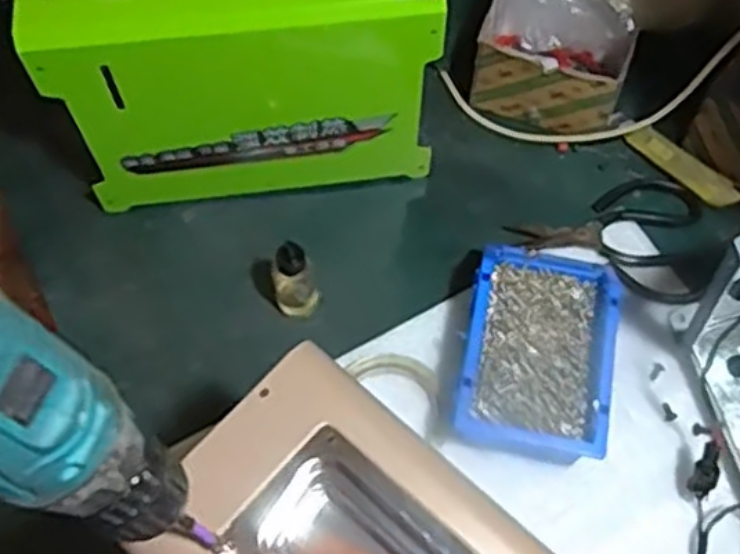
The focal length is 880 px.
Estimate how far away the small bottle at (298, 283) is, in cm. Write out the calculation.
Endpoints: (282, 243), (306, 317)
Real span ~ 6.4 cm
Span in the image = sqrt((306 - 282)**2 + (317 - 243)**2) = 78 px
Depth = focal length * real span / span in the image = 880 * 6.4 / 78 = 72.2 cm
